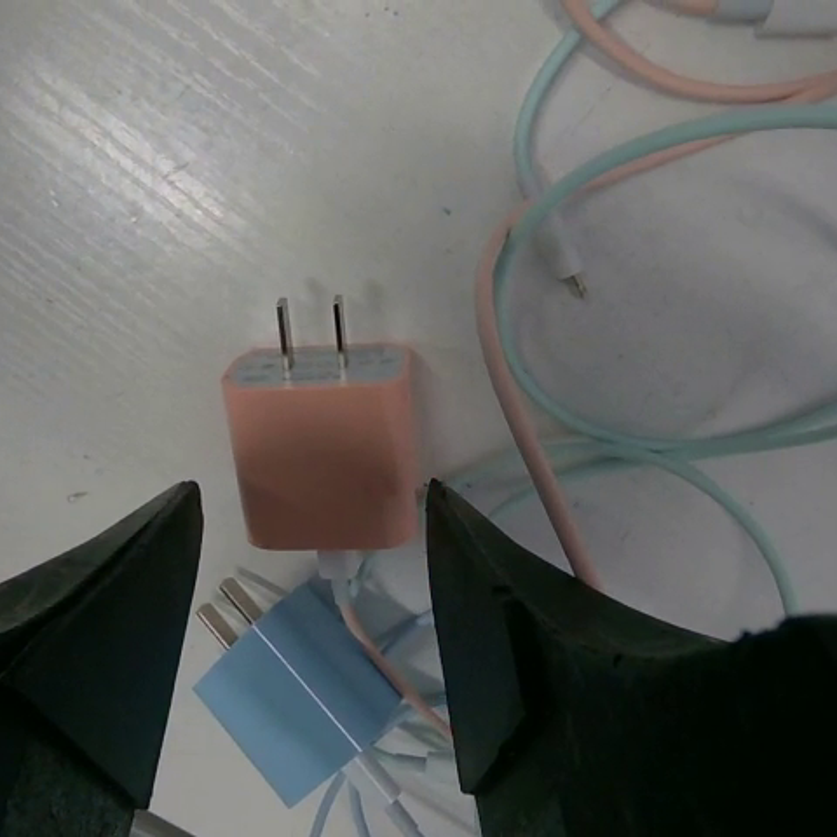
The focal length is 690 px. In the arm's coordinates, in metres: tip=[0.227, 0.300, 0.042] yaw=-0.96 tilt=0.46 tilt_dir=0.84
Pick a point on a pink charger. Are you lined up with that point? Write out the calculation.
Pink charger: at (321, 445)
Spot straight below the gripper: (312, 494)
Error right in the image ≈ 0.002 m
Error up in the image ≈ 0.012 m
Image right, in the arm's axes = (cos(yaw), sin(yaw)) = (cos(-0.96), sin(-0.96)) = (0.574, -0.819)
Image up, in the arm's axes = (-sin(yaw), cos(yaw)) = (0.819, 0.574)
Move = error right · image right + error up · image up = 0.002 · (0.574, -0.819) + 0.012 · (0.819, 0.574) = (0.011, 0.005) m
Target = tip + move = (0.227, 0.300) + (0.011, 0.005) = (0.238, 0.305) m
Distance to move = √(0.011² + 0.005²) = 0.012 m
Lined up (within 0.02 m)? 0.012 < 0.02, so yes
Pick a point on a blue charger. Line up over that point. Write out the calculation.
Blue charger: at (295, 698)
Spot straight below the gripper: (312, 494)
Error right in the image ≈ -0.006 m
Error up in the image ≈ -0.062 m
Image right, in the arm's axes = (cos(yaw), sin(yaw)) = (cos(-0.96), sin(-0.96)) = (0.574, -0.819)
Image up, in the arm's axes = (-sin(yaw), cos(yaw)) = (0.819, 0.574)
Move = error right · image right + error up · image up = -0.006 · (0.574, -0.819) + (-0.062) · (0.819, 0.574) = (-0.054, -0.031) m
Target = tip + move = (0.227, 0.300) + (-0.054, -0.031) = (0.173, 0.269) m
Distance to move = √((-0.054)² + (-0.031)²) = 0.062 m
Lined up already (within 0.02 m)? 0.062 ≥ 0.02, so no
